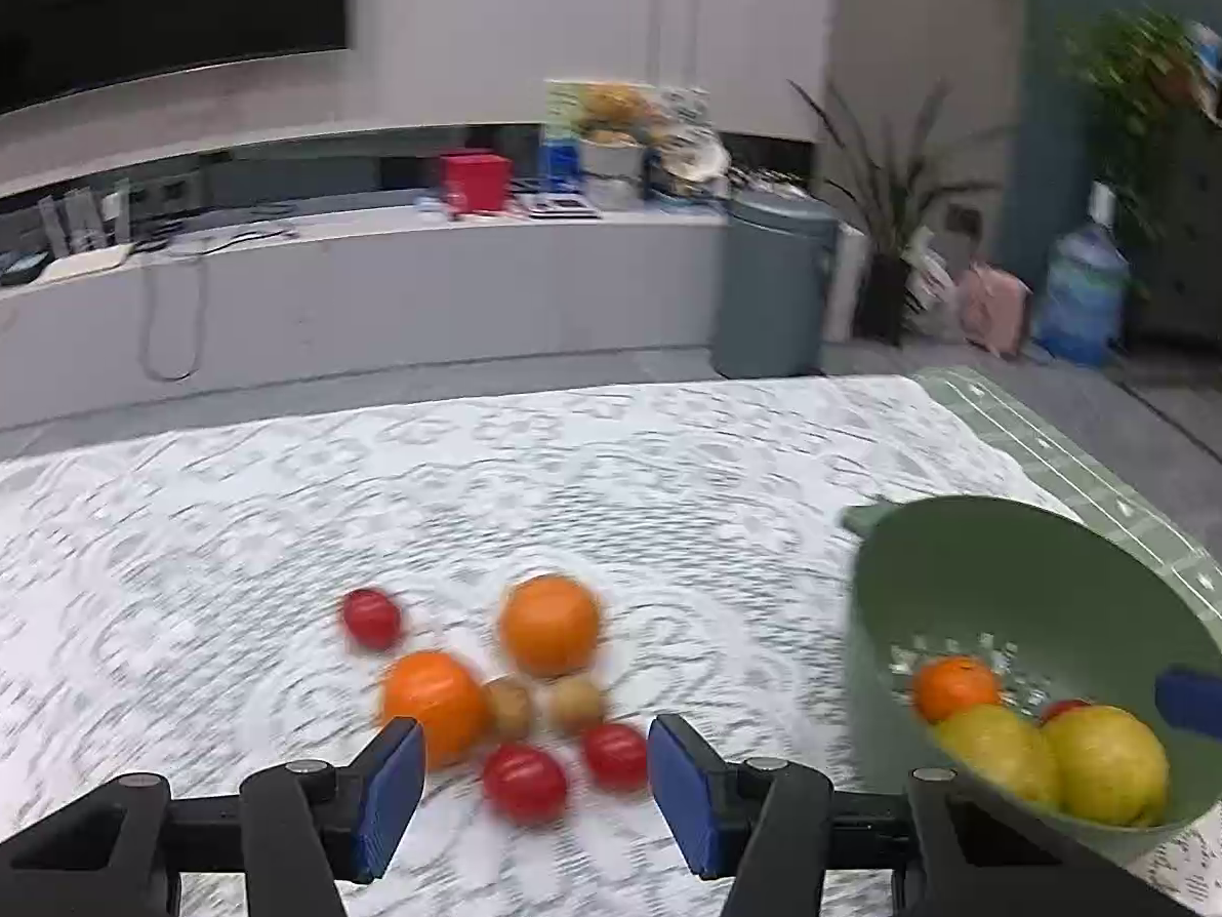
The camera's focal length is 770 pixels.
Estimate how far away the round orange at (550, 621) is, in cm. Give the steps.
Actual size ~ 4.6 cm
Edge pixels: (539, 677), (559, 576)
Apparent size = sqrt((559 - 539)**2 + (677 - 576)**2) = 103 px
Distance = focal length * actual size / apparent size = 770 * 4.6 / 103 = 34.4 cm
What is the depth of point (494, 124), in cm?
158.5
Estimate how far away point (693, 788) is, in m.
0.112
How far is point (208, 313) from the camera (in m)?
1.410
